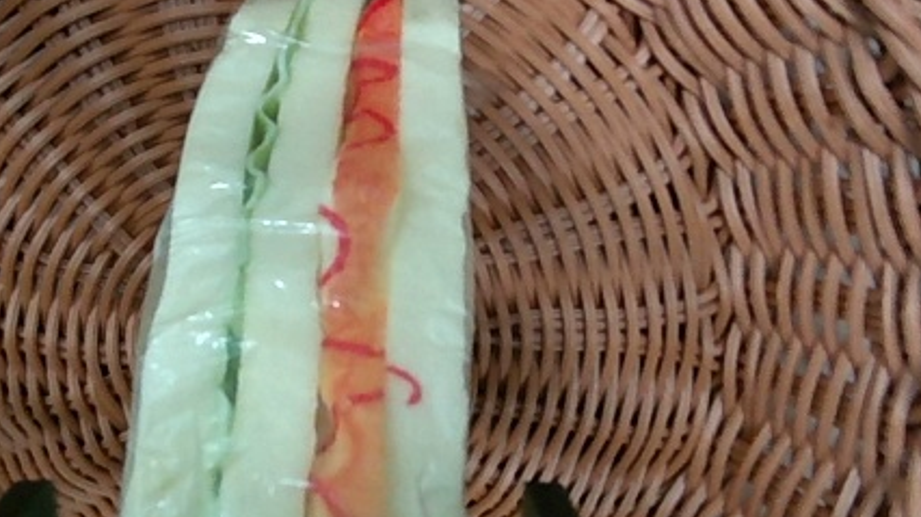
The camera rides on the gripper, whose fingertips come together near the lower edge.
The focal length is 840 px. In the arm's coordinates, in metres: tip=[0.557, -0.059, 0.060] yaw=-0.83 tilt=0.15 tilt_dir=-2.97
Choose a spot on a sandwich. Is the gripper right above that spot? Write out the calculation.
Sandwich: at (310, 416)
Going straight down, the gripper lands at: (323, 387)
Gap right in the image ≈ 0.008 m
Gap up in the image ≈ 0.039 m (as if seen from straight overhead; perspective puts the point's pixel below the landing spot)
Image right, in the arm's axes = (cos(yaw), sin(yaw)) = (cos(-0.83), sin(-0.83)) = (0.675, -0.738)
Image up, in the arm's axes = (-sin(yaw), cos(yaw)) = (0.738, 0.675)
Move = gap right × image right + gap up × image up = 0.008 × (0.675, -0.738) + 0.039 × (0.738, 0.675) = (0.034, 0.020) m
Target = tip + move = (0.557, -0.059) + (0.034, 0.020) = (0.591, -0.039) m
Distance to move = √(0.034² + 0.020²) = 0.039 m
Lined up (within 0.02 m)? 0.039 ≥ 0.02, so no
